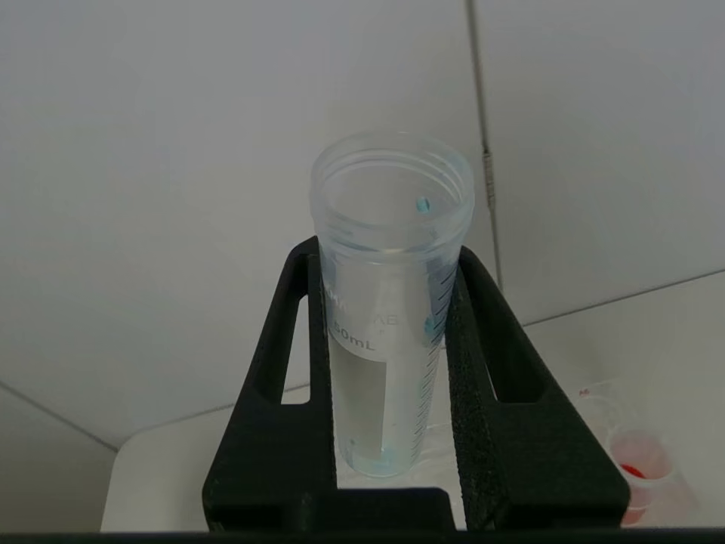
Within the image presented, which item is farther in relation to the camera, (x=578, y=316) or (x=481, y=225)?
(x=578, y=316)

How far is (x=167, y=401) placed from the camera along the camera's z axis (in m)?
0.443

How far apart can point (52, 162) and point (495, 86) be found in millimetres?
238

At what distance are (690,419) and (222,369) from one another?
36.4 cm

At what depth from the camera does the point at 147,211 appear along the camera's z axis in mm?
281

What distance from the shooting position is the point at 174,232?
295mm

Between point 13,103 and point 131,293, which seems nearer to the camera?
point 13,103

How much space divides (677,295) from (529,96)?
10.42 inches

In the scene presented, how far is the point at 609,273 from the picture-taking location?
387 mm

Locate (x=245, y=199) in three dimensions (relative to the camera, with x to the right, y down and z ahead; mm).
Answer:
(-69, -43, 286)

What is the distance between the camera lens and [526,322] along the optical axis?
1.397ft

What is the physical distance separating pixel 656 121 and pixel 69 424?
1.752 feet

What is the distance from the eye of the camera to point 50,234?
0.283 metres

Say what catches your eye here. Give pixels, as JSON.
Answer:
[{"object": "emptied test tube", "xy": [387, 301]}]

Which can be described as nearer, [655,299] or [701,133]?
[701,133]

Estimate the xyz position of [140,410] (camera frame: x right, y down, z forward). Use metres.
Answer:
(-0.208, 0.130, 0.448)

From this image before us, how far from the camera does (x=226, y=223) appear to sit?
0.971ft

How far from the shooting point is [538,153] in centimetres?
29.2
